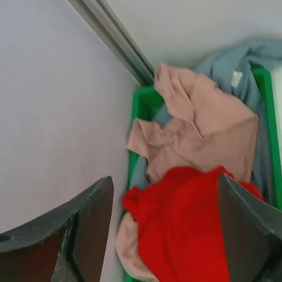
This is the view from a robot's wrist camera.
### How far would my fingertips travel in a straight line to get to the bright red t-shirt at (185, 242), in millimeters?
Around 249mm

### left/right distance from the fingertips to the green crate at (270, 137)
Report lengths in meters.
0.161m right

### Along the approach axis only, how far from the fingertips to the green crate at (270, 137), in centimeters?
Around 21.6cm

